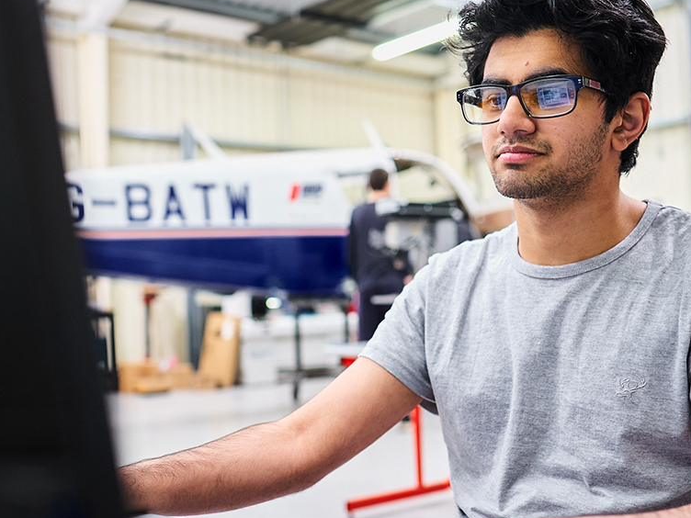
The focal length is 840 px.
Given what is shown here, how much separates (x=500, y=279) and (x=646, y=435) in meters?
0.29

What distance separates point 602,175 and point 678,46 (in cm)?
918

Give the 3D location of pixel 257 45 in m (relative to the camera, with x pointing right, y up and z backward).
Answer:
(-1.12, 2.73, -10.65)

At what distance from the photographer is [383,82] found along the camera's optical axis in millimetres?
12008

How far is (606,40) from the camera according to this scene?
1.19m

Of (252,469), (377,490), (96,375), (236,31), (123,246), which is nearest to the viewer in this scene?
(96,375)

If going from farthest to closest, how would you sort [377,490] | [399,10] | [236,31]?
[236,31] → [399,10] → [377,490]

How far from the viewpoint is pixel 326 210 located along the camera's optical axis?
661cm

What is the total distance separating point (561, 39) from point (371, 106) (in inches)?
426

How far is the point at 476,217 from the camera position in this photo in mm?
7104

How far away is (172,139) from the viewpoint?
982cm

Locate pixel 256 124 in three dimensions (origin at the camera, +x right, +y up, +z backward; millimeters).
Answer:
(-1135, 1722, -10669)

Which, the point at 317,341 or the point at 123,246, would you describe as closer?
the point at 123,246

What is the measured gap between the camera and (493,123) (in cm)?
120

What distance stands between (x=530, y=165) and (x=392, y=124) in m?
11.1

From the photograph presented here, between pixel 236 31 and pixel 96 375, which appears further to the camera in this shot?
pixel 236 31

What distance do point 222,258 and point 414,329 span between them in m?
5.23

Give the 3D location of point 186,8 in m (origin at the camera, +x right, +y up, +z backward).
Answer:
(-1.83, 2.89, -9.60)

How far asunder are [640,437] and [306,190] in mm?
5593

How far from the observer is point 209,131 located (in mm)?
10240

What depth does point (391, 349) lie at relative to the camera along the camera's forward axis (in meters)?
1.23

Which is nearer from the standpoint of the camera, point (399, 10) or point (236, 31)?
point (399, 10)

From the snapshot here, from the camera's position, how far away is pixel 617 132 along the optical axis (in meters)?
1.26
